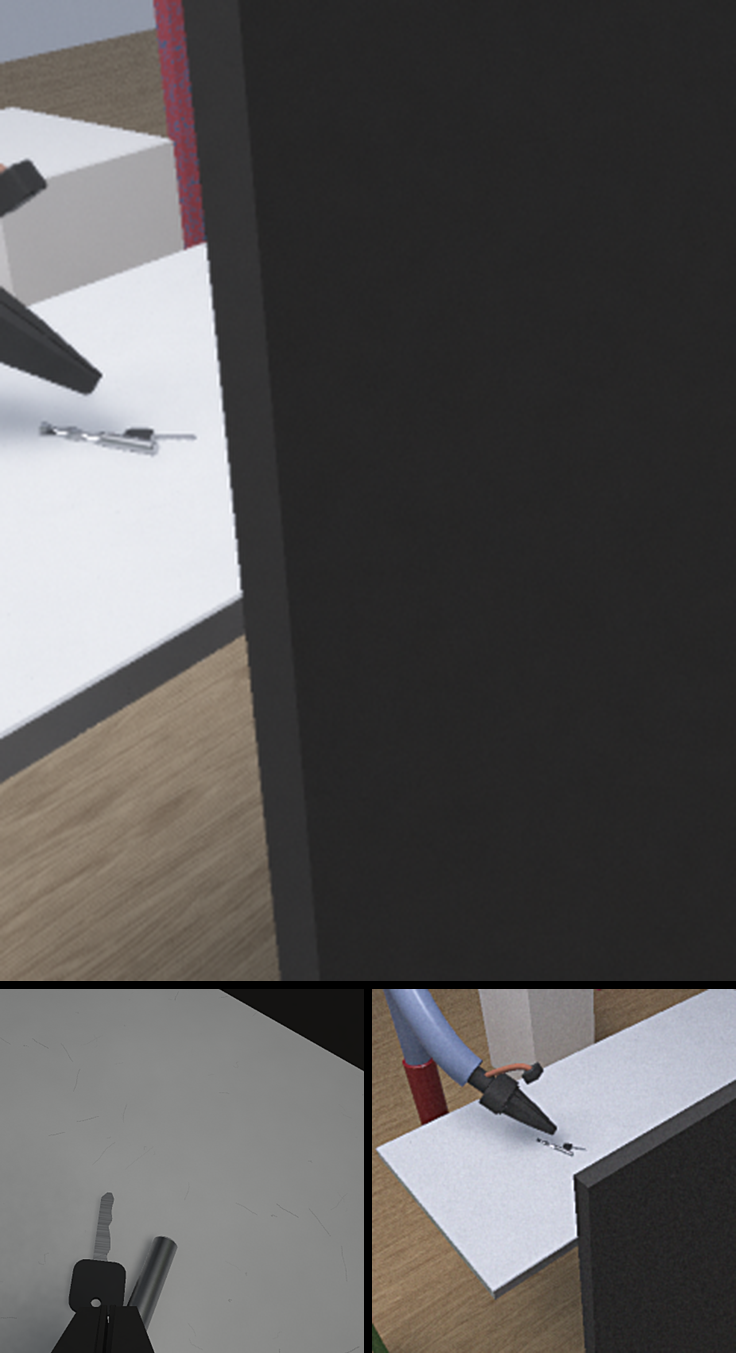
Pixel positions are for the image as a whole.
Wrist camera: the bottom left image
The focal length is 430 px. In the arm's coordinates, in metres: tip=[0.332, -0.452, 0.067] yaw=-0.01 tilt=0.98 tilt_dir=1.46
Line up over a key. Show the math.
Key: at (98, 1269)
Going straight down, the gripper lands at: (100, 1352)
Error right in the picture ≈ -0.001 m
Error up in the picture ≈ 0.031 m
Picture right, in the arm's axes = (cos(yaw), sin(yaw)) = (cos(-0.01), sin(-0.01)) = (1.000, -0.010)
Picture up, in the arm's axes = (-sin(yaw), cos(yaw)) = (0.010, 1.000)
Move = error right × picture right + error up × picture up = -0.001 × (1.000, -0.010) + 0.031 × (0.010, 1.000) = (-0.001, 0.031) m
New position = tip + move = (0.332, -0.452) + (-0.001, 0.031) = (0.331, -0.421) m
Distance to move = √((-0.001)² + 0.031²) = 0.031 m
Lined up before the move (within 0.02 m)? 0.031 ≥ 0.02, so no
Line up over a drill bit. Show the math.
Drill bit: at (152, 1277)
Going straight down, the gripper lands at: (100, 1352)
Error right in the picture ≈ 0.019 m
Error up in the picture ≈ 0.025 m
Picture right, in the arm's axes = (cos(yaw), sin(yaw)) = (cos(-0.01), sin(-0.01)) = (1.000, -0.010)
Picture up, in the arm's axes = (-sin(yaw), cos(yaw)) = (0.010, 1.000)
Move = error right × picture right + error up × picture up = 0.019 × (1.000, -0.010) + 0.025 × (0.010, 1.000) = (0.019, 0.025) m
New position = tip + move = (0.332, -0.452) + (0.019, 0.025) = (0.351, -0.427) m
Distance to move = √(0.019² + 0.025²) = 0.031 m
Lined up before the move (within 0.02 m)? 0.031 ≥ 0.02, so no
